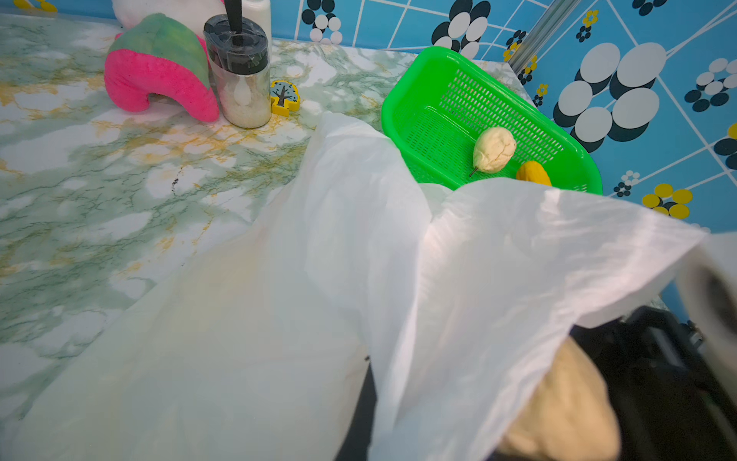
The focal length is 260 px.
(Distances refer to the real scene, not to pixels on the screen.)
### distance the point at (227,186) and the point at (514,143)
About 46.1 cm, straight-line.

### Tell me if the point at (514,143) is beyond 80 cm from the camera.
no

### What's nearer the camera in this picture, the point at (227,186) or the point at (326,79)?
I'd say the point at (227,186).

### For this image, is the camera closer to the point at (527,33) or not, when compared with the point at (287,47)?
no

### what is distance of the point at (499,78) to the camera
Around 67.9 cm.

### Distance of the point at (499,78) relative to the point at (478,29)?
Just about 12.5 cm.

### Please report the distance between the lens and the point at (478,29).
It's roughly 63.9 cm from the lens.

